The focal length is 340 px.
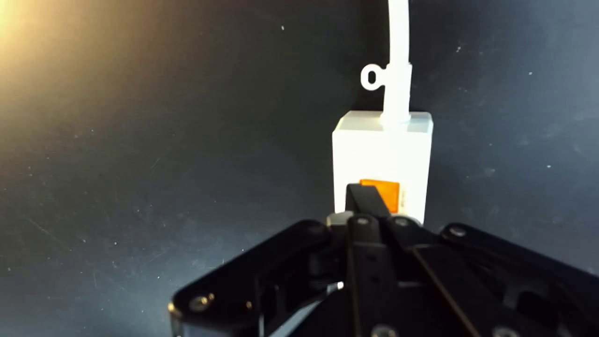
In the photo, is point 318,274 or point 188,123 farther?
point 188,123

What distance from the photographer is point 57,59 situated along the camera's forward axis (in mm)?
275

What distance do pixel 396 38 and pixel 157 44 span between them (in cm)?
16.4

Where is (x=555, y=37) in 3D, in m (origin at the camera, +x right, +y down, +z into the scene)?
(0.125, -0.065, 0.169)

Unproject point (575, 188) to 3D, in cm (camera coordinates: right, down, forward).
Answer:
(15.5, 1.0, 19.4)

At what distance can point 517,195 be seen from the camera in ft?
0.68

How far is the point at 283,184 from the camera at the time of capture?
0.26 metres

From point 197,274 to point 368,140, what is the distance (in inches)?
9.44

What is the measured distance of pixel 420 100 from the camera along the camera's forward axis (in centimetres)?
20.0

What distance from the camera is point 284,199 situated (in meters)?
0.26

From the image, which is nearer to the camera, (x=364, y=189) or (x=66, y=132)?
(x=364, y=189)

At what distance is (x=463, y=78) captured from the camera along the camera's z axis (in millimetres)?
188

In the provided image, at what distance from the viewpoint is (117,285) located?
39.4cm

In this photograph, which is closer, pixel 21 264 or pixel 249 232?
pixel 249 232

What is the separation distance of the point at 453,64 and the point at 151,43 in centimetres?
19.8

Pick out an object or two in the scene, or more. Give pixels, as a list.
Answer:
- button (389,193)

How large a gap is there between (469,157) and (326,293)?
0.13 m

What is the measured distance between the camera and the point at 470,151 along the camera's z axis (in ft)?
0.67
